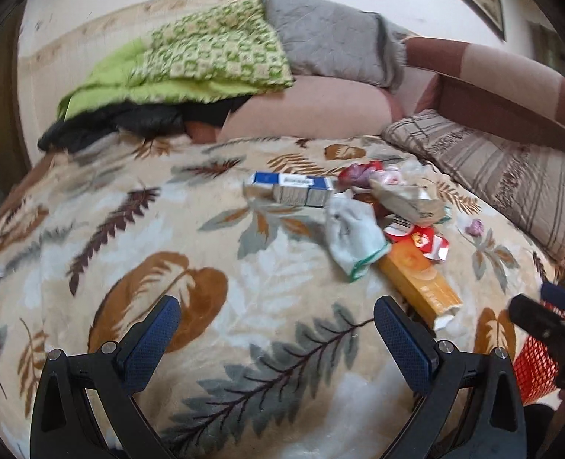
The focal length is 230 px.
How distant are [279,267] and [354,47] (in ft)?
2.931

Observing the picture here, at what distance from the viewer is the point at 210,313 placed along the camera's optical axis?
0.576 ft

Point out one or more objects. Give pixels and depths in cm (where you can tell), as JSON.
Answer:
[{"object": "green checked quilt", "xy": [212, 58], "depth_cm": 47.3}, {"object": "small pink wad", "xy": [475, 227]}, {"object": "red mesh basket", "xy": [535, 367]}, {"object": "creased paper bag", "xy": [409, 201], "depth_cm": 25.6}, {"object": "long orange box", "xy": [418, 281], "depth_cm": 18.8}, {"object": "plush leaf-print blanket", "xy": [189, 244], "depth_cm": 24.2}]

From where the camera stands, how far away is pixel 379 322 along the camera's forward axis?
99 mm

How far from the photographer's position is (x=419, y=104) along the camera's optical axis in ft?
2.298

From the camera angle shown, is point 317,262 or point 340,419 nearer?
point 340,419

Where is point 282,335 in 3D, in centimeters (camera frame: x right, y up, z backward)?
(0.0, -8.3, -16.7)

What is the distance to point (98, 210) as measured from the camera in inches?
10.35

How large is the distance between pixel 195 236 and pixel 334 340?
187 millimetres

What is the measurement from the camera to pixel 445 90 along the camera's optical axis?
2.127 feet

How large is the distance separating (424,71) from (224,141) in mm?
882

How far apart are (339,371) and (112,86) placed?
0.743 metres

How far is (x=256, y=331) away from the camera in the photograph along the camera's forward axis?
168 millimetres

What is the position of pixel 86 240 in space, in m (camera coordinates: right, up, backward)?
(-0.254, -0.013, -0.216)

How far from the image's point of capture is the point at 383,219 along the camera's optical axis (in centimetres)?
31.4

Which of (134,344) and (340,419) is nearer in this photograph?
(134,344)

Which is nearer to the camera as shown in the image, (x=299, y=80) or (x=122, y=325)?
(x=122, y=325)

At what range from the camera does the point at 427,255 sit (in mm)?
238
